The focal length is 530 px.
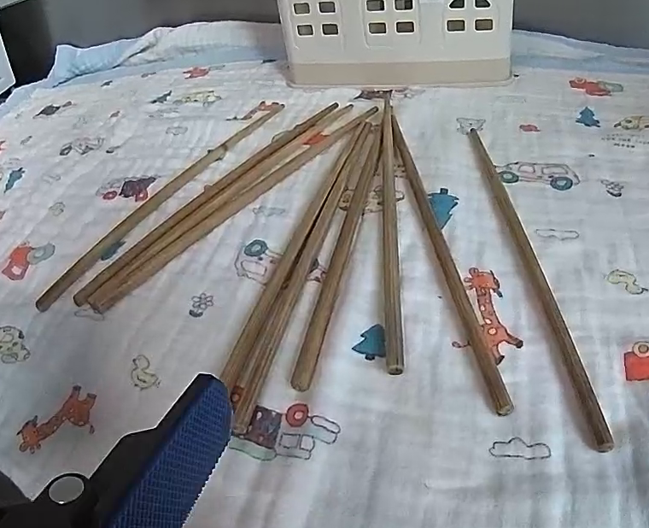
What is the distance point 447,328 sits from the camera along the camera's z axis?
22.5 cm

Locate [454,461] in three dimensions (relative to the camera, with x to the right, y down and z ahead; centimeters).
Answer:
(4.5, 7.3, 17.8)

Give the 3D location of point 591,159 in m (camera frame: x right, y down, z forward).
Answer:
(0.169, -0.067, 0.300)

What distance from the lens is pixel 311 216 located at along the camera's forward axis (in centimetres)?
29.3

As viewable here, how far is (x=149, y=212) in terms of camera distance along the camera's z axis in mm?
330

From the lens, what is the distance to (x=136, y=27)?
58.0 centimetres

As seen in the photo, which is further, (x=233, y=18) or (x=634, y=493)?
(x=233, y=18)

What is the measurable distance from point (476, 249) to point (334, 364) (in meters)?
0.095

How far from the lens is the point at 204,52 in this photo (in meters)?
0.533

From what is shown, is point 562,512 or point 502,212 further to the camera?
point 502,212

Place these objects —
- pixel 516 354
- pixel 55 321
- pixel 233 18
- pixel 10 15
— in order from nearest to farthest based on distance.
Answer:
pixel 516 354, pixel 55 321, pixel 233 18, pixel 10 15

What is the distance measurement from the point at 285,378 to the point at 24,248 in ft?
0.751

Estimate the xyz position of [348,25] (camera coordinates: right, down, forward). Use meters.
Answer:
(0.013, -0.188, 0.388)

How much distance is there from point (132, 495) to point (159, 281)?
21.8cm

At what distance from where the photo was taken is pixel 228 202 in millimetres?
320

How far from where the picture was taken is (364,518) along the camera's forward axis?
0.169m

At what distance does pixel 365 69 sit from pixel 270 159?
0.130 m

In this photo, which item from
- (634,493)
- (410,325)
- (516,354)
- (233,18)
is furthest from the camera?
(233,18)

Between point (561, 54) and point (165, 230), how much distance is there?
15.07 inches

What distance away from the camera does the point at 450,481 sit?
17.3 centimetres

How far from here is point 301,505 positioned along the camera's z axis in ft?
0.580

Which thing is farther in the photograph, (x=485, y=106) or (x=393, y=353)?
(x=485, y=106)

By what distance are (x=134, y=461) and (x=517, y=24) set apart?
1.706 feet
